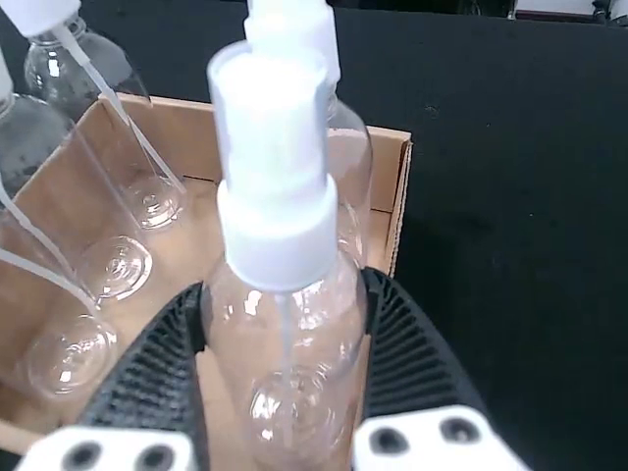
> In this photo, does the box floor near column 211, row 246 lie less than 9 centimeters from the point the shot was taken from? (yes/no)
no
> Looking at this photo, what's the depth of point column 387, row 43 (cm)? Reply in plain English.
Point column 387, row 43 lies at roughly 31.9 centimeters from the camera.
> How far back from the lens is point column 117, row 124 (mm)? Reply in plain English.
The estimated depth of point column 117, row 124 from the camera is 182 millimeters.
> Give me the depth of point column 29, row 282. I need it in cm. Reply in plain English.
The camera sees point column 29, row 282 at a depth of 18.5 centimeters.
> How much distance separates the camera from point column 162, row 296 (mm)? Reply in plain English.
In camera coordinates, point column 162, row 296 has a depth of 207 millimeters.
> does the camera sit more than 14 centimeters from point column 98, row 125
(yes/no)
yes
